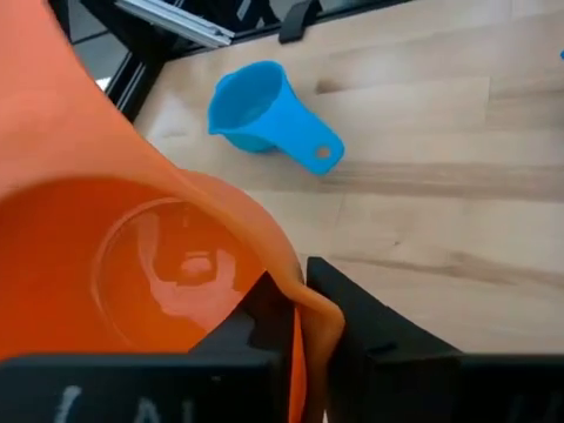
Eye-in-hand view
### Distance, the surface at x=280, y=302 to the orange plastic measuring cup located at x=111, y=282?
7.5 centimetres

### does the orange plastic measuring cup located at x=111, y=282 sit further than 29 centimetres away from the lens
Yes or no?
no

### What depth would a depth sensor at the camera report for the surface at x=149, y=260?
12.4 centimetres

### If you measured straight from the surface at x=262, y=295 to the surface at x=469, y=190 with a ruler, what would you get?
18.6 centimetres

